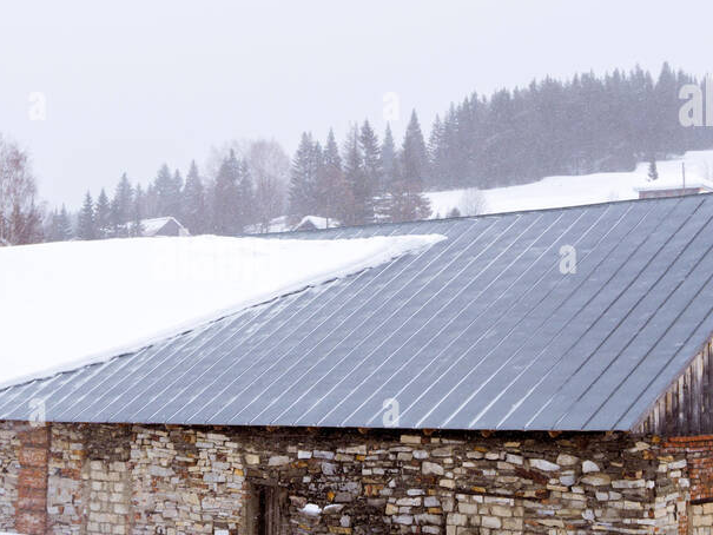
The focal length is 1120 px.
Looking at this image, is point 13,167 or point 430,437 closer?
point 430,437

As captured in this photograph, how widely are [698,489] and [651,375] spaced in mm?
1446

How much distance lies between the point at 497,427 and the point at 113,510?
534cm

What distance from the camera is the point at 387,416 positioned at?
39.2ft

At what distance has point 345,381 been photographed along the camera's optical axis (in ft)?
42.5

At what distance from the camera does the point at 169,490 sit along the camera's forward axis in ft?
43.8

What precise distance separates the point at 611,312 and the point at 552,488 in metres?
2.40

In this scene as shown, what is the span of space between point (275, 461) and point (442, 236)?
529cm

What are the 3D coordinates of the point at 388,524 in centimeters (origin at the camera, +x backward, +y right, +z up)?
(-1202, 34, -276)

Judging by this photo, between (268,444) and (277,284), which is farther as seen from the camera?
(277,284)

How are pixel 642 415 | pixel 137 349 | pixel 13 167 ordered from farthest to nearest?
pixel 13 167 → pixel 137 349 → pixel 642 415

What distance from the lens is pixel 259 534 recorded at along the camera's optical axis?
1305 cm

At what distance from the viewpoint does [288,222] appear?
77975 millimetres

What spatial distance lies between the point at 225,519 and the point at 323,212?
5867cm

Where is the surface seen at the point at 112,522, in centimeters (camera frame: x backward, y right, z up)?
(-1371, -306, -321)

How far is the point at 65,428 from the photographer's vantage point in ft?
46.5

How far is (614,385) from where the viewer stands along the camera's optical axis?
1120cm

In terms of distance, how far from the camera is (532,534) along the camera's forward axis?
11241 mm

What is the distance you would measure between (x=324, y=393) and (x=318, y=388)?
0.17 meters

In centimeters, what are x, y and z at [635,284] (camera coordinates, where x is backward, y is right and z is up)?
(-1316, 313, -20)

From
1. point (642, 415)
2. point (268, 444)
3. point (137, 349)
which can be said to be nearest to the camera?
point (642, 415)

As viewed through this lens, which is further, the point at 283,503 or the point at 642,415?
the point at 283,503

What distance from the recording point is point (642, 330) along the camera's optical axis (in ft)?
39.7
